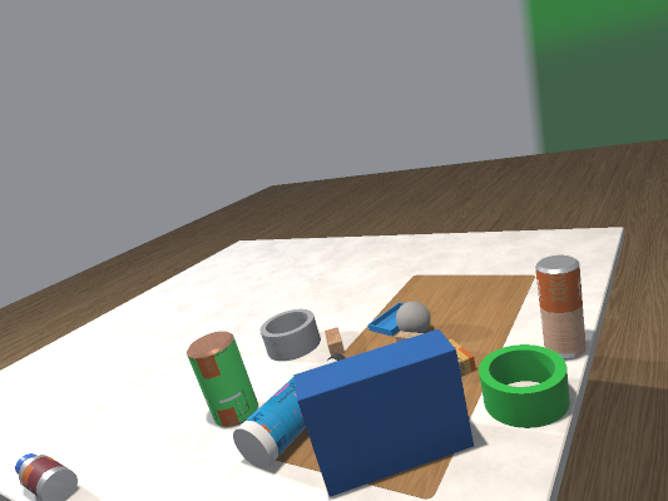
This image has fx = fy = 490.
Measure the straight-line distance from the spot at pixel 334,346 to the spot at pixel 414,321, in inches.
~5 in
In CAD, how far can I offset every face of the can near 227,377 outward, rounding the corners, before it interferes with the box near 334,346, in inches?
~5 in
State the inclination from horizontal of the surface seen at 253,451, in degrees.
~90°
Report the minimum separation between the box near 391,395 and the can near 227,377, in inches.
~7 in
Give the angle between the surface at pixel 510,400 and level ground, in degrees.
~90°
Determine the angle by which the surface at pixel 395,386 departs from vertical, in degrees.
~0°
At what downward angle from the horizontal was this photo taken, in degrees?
~18°
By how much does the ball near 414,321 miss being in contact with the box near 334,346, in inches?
~4 in
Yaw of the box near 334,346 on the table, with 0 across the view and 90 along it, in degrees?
~84°
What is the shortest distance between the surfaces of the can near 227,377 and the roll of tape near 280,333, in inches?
~4 in
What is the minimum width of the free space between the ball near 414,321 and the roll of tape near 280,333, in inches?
~6 in
